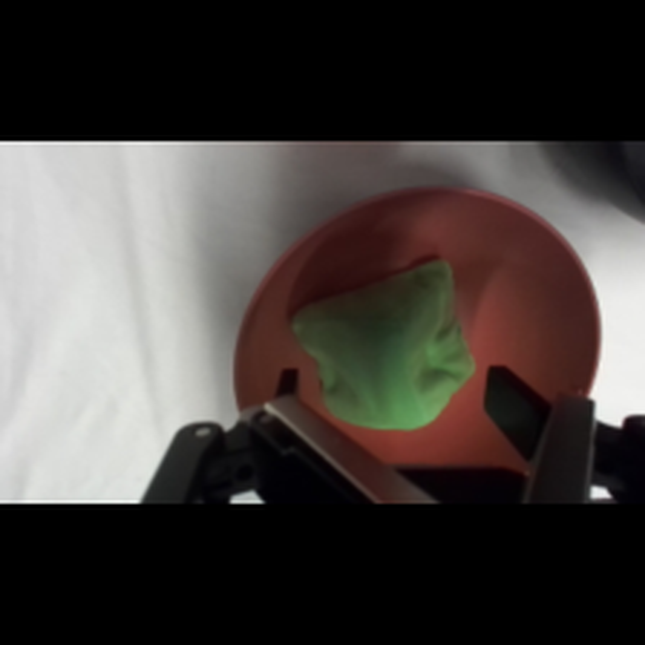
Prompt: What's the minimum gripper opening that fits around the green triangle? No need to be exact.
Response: I'd say 9 cm.

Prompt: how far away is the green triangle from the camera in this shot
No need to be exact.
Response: 18 cm or so.

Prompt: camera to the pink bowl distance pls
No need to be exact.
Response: Estimated at 17 cm.

